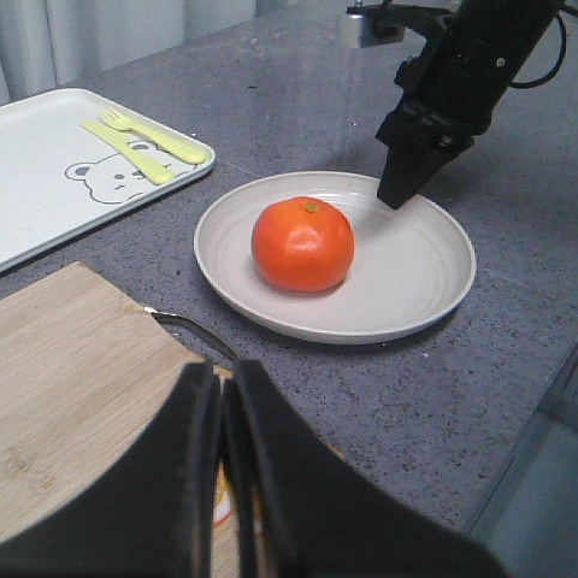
From the lens, the orange at 301,235 is about 40.1 cm away.
The plate at 411,273 has a depth from the camera of 43.3 cm.
Between the yellow knife at 157,174 and the plate at 411,273, the distance is 24.7 cm.
Side to side, the width of the orange at 301,235 is about 7.1 cm.
